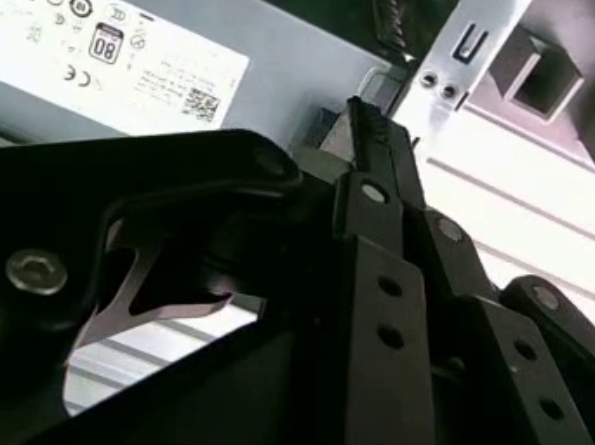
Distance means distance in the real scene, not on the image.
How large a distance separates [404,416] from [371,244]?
0.108ft

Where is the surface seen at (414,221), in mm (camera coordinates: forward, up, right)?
(125, 0, 21)

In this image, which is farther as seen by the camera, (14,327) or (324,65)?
(324,65)

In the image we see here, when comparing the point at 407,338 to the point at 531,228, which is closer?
the point at 407,338

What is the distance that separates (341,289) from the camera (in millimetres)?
89

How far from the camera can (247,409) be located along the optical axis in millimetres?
75

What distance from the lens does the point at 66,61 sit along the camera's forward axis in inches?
8.48

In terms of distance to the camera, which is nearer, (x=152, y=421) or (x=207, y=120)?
(x=152, y=421)

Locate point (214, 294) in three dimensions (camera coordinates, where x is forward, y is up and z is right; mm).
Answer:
(109, -11, -13)

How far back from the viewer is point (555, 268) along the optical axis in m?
0.444

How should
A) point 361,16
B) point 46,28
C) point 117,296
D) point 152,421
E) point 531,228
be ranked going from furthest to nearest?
point 531,228, point 361,16, point 46,28, point 117,296, point 152,421

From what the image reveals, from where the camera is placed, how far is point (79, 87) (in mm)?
220

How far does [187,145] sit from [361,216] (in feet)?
0.098

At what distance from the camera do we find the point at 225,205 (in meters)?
0.107

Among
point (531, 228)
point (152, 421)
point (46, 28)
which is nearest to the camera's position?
point (152, 421)

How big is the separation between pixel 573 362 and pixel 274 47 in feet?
0.448

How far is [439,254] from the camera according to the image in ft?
0.377

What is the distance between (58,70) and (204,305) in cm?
14.0

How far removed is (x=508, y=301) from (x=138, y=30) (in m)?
0.144

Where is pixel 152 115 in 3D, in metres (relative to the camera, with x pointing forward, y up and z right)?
(0.224, 0.035, -0.047)

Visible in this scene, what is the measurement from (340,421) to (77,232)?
0.127ft

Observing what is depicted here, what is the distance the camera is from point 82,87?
8.67 inches

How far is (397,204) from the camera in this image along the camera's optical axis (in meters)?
0.121
